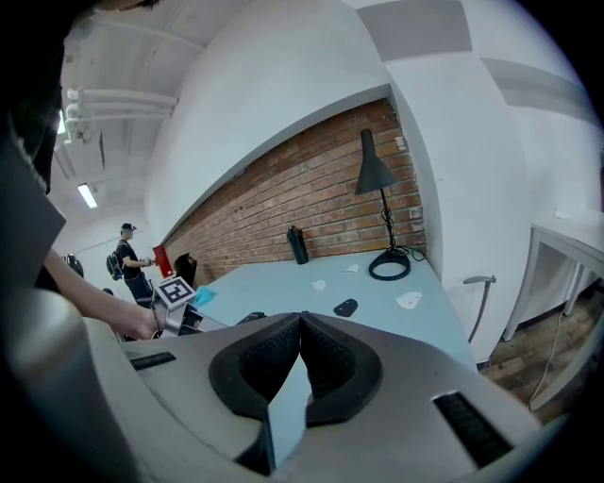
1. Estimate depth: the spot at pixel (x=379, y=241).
62.6 cm
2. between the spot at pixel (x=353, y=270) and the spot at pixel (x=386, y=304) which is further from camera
The spot at pixel (x=353, y=270)
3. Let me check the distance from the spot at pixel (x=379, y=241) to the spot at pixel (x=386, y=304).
39.1 cm
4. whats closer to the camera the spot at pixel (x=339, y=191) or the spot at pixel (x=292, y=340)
The spot at pixel (x=292, y=340)
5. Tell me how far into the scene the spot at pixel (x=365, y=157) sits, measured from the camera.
40.4 cm
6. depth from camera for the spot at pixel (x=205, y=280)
179.0 cm
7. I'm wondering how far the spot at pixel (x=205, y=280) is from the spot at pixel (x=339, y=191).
209.5 cm
